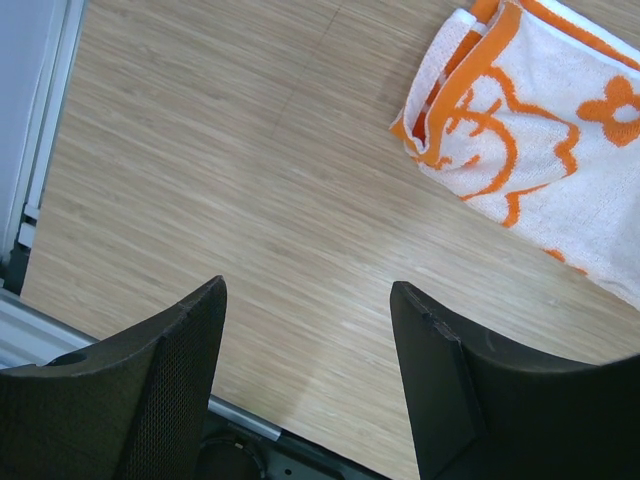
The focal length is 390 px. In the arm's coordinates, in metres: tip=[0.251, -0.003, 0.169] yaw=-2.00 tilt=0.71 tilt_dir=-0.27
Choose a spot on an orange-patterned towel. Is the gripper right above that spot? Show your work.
Orange-patterned towel: pixel (518, 117)
Where the gripper would land: (341, 229)
Offset right in the picture ≈ 0.116 m
Offset up in the picture ≈ 0.080 m
Picture right, in the arm's axes = (cos(yaw), sin(yaw)) = (cos(-2.00), sin(-2.00)) = (-0.416, -0.909)
Picture up, in the arm's axes = (-sin(yaw), cos(yaw)) = (0.909, -0.416)
Move = offset right · picture right + offset up · picture up = 0.116 · (-0.416, -0.909) + 0.080 · (0.909, -0.416) = (0.024, -0.139) m
Target = tip + move = (0.251, -0.003) + (0.024, -0.139) = (0.275, -0.142) m
Distance to move = √(0.024² + (-0.139)²) = 0.141 m
Lined up (within 0.02 m)? 0.141 ≥ 0.02, so no
